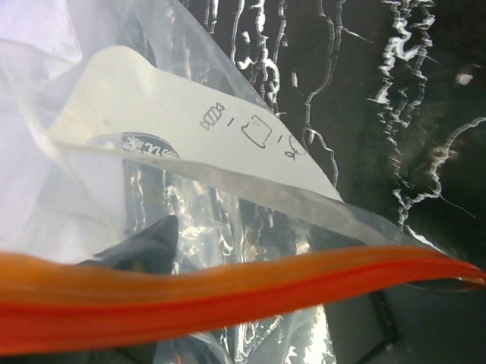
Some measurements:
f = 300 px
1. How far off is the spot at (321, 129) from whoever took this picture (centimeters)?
19.3 centimeters
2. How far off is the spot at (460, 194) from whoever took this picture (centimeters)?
13.4 centimeters
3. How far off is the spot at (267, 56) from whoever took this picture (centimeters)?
22.6 centimeters
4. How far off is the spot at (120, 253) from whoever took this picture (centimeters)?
9.6 centimeters
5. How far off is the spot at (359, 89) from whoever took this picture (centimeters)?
16.8 centimeters
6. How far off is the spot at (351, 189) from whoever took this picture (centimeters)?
18.0 centimeters
